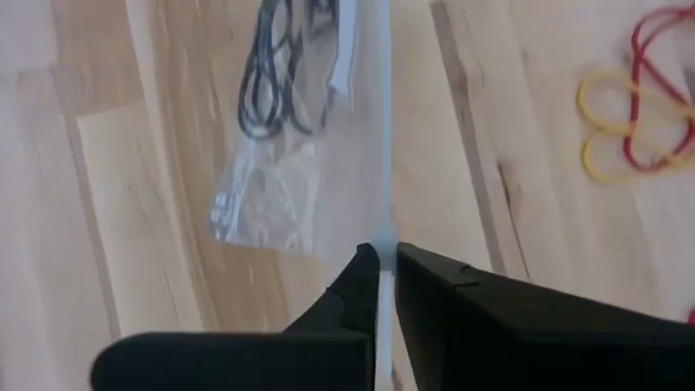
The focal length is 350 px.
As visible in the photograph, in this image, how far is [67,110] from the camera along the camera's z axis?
21.1cm

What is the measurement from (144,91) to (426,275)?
210mm

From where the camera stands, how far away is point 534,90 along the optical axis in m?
0.203

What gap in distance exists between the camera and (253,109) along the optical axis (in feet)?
0.681

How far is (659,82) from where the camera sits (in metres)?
0.200

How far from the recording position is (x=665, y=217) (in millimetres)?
199

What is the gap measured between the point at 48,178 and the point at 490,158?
26.4 cm

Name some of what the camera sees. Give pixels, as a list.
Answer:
- black bands (289,65)

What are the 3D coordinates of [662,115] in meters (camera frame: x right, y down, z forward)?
(0.180, -0.047, 0.199)

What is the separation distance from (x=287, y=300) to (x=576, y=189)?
17.9cm

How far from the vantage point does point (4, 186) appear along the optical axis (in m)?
0.212

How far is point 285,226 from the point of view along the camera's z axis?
0.675 ft

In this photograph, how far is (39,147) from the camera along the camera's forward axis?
0.694 ft

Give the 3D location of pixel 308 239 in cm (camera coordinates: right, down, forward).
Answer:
(-2.3, 2.4, 20.5)

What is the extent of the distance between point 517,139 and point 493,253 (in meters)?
0.067
